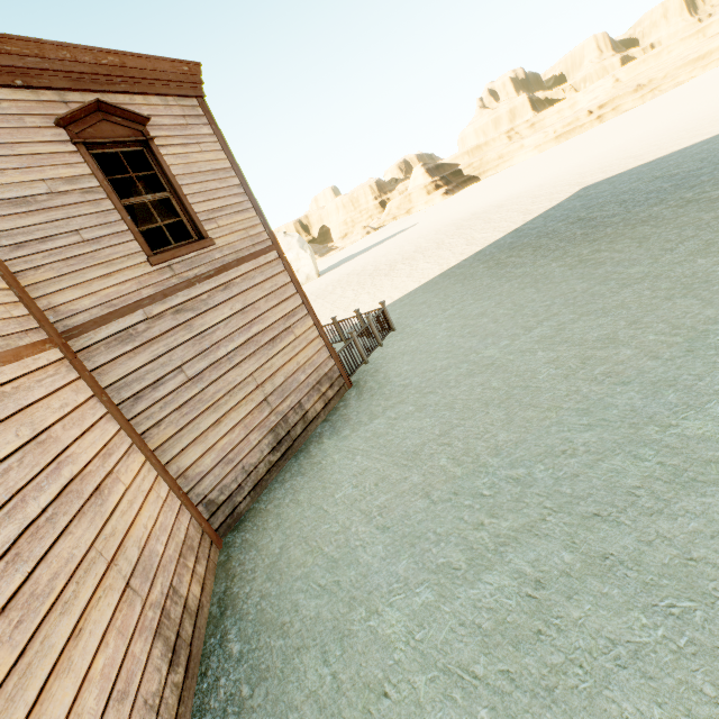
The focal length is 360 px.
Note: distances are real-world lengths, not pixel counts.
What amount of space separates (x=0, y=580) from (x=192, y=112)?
733 centimetres

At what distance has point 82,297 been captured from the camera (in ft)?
15.5

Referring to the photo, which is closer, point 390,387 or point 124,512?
point 124,512

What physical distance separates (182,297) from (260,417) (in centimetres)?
245

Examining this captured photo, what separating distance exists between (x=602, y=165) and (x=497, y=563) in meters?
27.8

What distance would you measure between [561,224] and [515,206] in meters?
11.4

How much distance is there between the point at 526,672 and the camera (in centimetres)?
263

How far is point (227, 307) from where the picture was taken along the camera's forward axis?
6465mm

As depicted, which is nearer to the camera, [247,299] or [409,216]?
[247,299]

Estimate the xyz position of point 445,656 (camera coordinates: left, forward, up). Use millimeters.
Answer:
(-703, 2939, -2430)

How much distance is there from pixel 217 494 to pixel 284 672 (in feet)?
9.52

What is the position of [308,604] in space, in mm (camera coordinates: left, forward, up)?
(560, 3936, -2687)

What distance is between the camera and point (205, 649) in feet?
13.1

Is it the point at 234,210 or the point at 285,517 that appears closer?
the point at 285,517

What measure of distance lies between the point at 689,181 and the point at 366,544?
1511 cm

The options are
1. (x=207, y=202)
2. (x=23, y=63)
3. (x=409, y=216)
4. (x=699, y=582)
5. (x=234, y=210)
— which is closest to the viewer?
(x=699, y=582)

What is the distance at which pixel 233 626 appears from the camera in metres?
4.12

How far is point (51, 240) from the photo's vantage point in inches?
180

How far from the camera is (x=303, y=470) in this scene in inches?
253

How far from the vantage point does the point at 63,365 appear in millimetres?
4273

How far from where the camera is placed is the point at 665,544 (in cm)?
296

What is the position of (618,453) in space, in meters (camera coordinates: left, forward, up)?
(-2.81, 3.91, -1.02)

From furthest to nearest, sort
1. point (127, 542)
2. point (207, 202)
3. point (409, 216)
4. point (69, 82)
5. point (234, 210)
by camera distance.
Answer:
point (409, 216), point (234, 210), point (207, 202), point (69, 82), point (127, 542)
